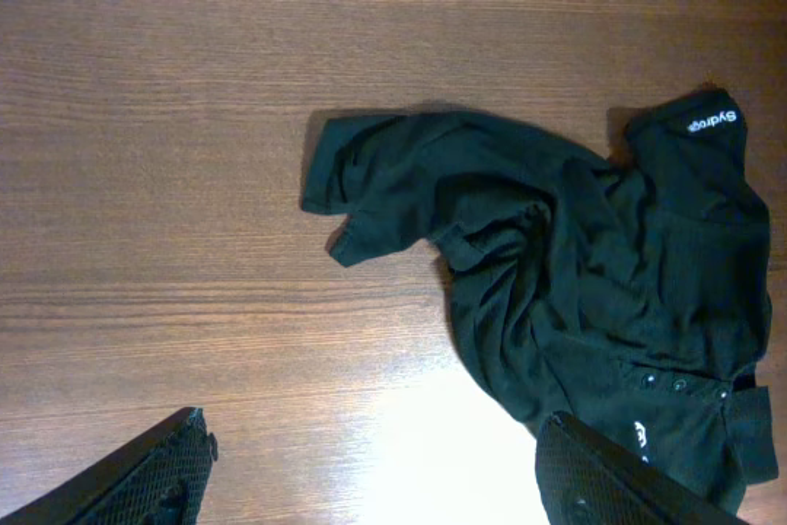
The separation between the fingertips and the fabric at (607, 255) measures 42.5 centimeters.
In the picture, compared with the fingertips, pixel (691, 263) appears higher.
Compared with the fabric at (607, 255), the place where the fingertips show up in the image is lower.
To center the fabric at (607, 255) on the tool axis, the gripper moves 22.3 centimeters right and 11.2 centimeters down.
